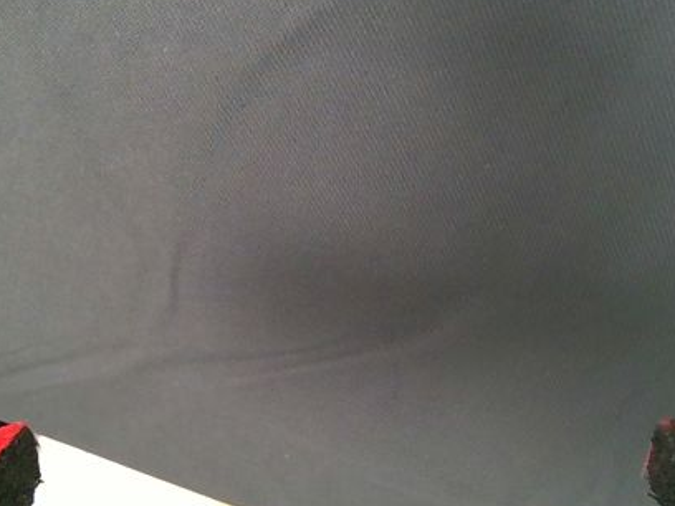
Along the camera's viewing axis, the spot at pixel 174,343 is 0.202 metres out.
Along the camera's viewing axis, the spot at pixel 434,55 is 0.156 metres out.
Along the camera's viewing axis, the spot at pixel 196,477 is 0.233 metres out.
